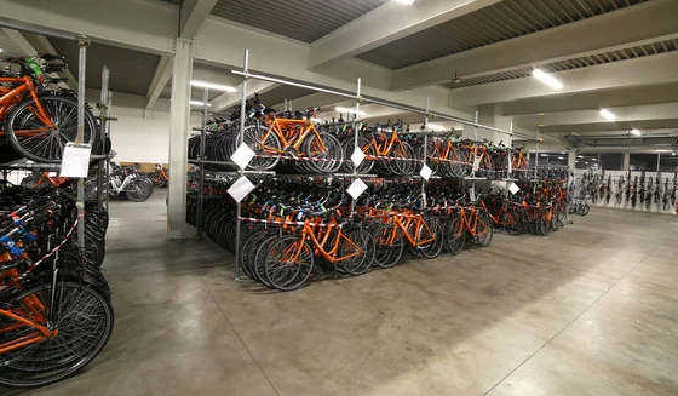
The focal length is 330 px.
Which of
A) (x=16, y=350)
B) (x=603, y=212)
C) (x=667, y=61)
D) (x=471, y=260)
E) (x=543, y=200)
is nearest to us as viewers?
(x=16, y=350)

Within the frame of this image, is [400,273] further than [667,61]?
No

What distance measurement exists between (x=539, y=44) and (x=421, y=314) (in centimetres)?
522

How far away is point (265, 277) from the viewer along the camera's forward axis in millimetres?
3531

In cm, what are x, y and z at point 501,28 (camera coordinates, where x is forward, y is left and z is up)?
(571, -274, 285)

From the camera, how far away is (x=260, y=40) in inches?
249

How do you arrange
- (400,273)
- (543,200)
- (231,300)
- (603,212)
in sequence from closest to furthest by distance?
(231,300)
(400,273)
(543,200)
(603,212)

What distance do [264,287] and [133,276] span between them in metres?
1.53

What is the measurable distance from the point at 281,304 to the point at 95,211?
2.70 meters

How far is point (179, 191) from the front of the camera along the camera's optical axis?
223 inches

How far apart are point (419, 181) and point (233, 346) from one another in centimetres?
507

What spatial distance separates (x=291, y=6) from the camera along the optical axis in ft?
17.2

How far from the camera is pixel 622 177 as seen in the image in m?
17.0

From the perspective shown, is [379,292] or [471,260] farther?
[471,260]

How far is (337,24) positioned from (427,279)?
178 inches

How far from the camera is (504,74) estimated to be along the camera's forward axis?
8124 millimetres

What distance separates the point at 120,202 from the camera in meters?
10.0

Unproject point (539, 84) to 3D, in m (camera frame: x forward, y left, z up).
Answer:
(8.05, -4.76, 2.70)

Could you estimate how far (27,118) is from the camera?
2365 millimetres

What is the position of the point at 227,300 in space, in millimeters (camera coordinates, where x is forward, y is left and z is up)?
(3223, 1088, -999)

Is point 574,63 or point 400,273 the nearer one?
point 400,273

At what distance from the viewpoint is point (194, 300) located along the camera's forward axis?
10.5ft

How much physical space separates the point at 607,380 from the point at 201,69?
9.71 m
